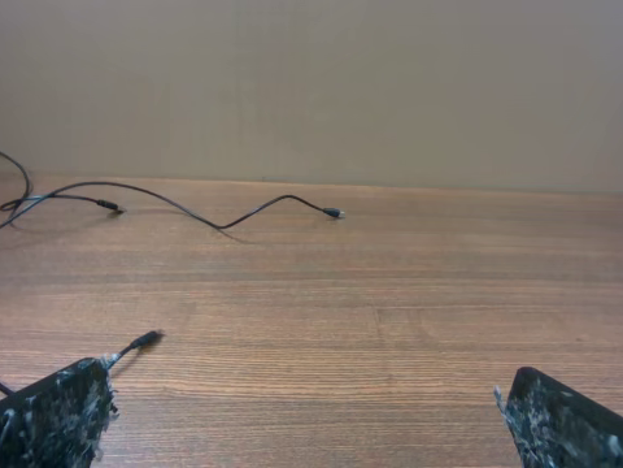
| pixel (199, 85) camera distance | 559 millimetres |
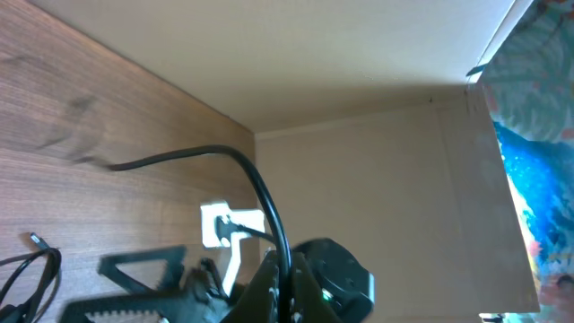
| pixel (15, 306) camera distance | 374 millimetres |
